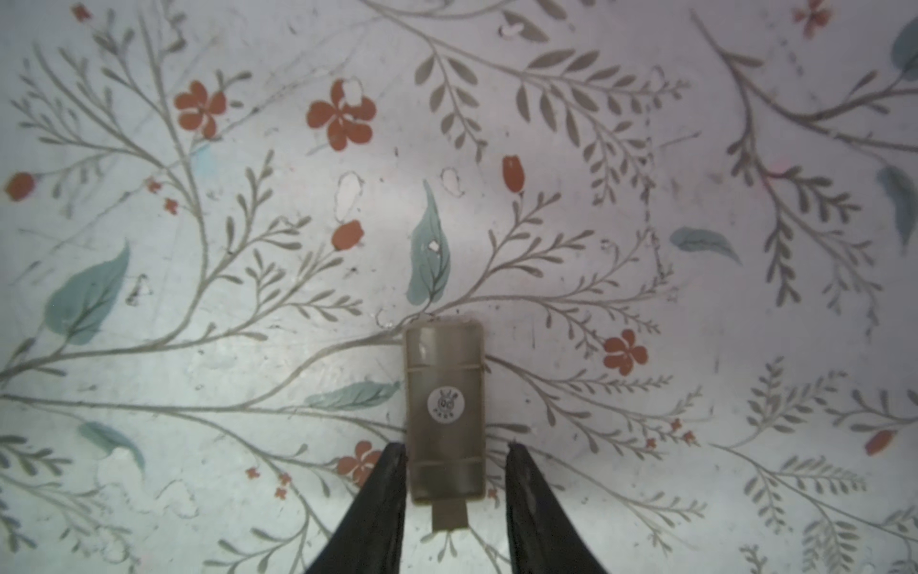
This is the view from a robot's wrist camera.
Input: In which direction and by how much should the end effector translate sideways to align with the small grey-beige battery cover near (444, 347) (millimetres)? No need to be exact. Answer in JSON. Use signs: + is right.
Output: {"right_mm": -2}
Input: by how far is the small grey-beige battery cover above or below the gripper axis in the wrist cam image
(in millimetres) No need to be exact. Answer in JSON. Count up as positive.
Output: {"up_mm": 28}
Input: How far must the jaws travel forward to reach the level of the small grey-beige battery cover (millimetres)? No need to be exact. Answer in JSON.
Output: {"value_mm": 15}
